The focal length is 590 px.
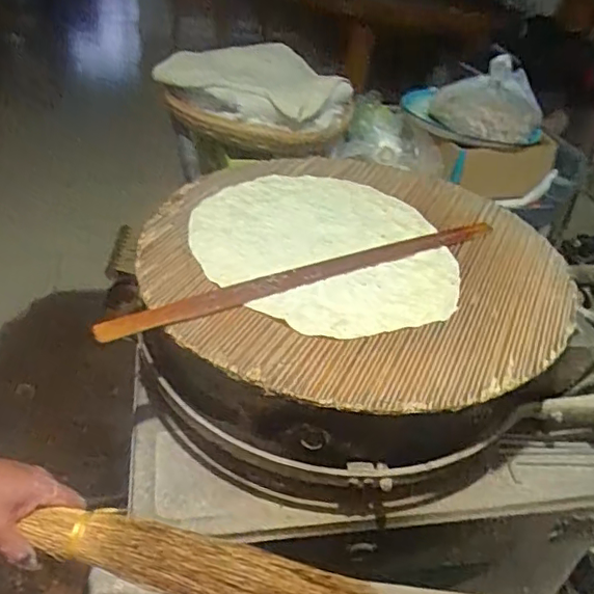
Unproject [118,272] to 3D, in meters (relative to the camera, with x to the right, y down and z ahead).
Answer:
(-0.621, -0.085, 2.066)

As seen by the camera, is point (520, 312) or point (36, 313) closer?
point (520, 312)

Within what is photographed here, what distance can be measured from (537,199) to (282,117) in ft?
2.27

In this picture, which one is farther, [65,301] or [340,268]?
[65,301]

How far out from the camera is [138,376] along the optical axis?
961mm

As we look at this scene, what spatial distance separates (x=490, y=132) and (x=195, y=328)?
3.315ft

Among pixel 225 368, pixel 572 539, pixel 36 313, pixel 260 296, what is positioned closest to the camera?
pixel 225 368

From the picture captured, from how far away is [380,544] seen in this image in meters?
0.84

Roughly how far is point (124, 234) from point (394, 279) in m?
1.64

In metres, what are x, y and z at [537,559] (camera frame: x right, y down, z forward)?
(0.396, 0.431, 0.975)

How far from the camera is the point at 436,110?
149.0cm

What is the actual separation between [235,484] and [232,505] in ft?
0.12

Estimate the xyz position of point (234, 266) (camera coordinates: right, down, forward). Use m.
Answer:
(-0.089, -0.043, 0.839)

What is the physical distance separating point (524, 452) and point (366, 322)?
1.232ft

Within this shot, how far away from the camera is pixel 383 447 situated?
2.494 ft

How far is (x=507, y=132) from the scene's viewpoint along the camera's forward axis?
1.42 metres

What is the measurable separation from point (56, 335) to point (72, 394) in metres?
0.25

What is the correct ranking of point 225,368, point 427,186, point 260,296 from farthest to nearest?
point 427,186
point 260,296
point 225,368

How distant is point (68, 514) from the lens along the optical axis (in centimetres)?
55.4

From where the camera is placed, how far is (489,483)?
0.89 meters

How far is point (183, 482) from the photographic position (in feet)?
2.77

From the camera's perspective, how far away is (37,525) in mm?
545

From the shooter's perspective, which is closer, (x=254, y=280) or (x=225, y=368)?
(x=225, y=368)
